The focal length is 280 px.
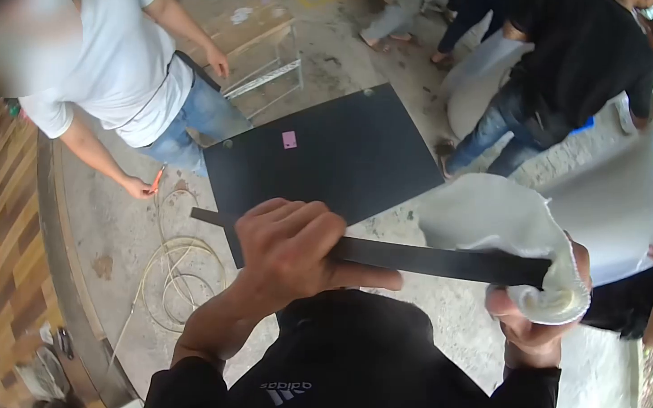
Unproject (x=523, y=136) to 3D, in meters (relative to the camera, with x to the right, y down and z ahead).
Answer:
(0.726, -0.231, 0.806)

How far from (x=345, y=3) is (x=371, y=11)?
210 mm

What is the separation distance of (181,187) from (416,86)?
1.57 meters

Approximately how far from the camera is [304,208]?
218mm

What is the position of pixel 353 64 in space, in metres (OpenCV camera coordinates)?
(0.183, -0.918, 1.651)

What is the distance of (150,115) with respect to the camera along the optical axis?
25.73 inches

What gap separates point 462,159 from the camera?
124.3 cm

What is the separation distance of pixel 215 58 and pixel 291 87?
33.33 inches

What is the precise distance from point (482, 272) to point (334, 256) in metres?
0.11

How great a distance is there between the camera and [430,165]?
86.4 cm

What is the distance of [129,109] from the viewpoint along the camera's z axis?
0.58 metres

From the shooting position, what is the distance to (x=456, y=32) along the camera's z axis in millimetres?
1410

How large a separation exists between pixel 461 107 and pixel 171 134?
1.47 metres

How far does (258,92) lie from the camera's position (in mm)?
1784

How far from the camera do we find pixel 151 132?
0.69m

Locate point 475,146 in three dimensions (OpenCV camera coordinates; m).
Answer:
(0.677, -0.249, 1.102)

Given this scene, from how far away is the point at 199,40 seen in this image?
2.245 feet

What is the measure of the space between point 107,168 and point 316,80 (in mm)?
1298
